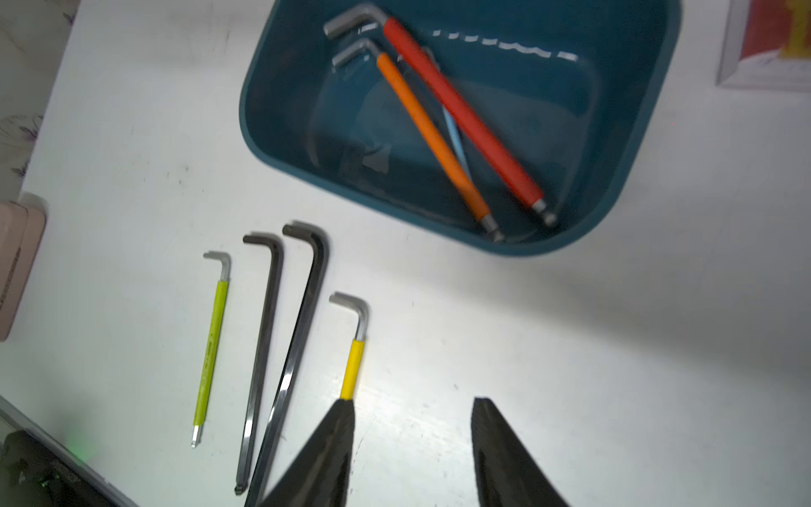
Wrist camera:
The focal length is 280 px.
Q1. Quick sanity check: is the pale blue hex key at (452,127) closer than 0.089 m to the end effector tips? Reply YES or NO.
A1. NO.

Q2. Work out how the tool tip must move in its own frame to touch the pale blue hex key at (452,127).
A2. Right: 0.035 m, then up: 0.070 m, then forward: 0.177 m.

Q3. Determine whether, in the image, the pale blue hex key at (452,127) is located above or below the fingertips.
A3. Above.

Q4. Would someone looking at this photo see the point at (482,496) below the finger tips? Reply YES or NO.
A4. YES.

